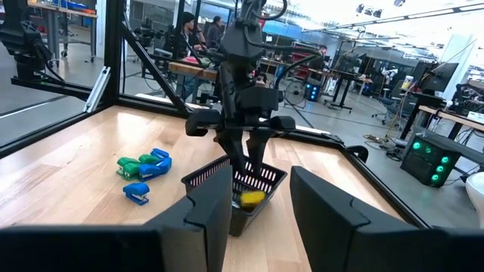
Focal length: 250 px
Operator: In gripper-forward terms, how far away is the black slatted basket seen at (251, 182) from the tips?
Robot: Roughly 284 millimeters.
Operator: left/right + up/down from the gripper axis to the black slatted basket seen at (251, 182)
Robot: 8 millimeters to the right / 176 millimeters down.
